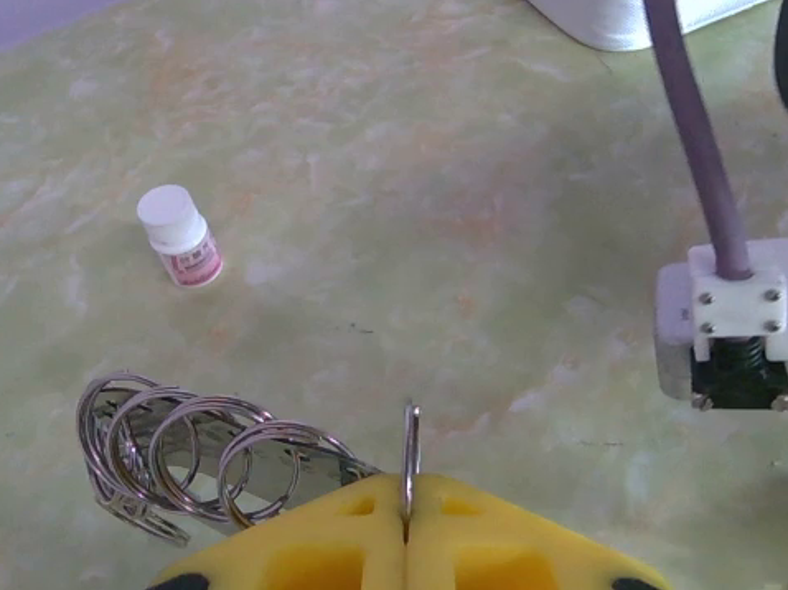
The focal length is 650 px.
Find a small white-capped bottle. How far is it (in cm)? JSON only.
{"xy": [177, 229], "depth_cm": 30.2}
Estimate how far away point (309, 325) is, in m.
0.32
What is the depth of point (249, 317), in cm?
32.4
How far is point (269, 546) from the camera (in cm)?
7.1
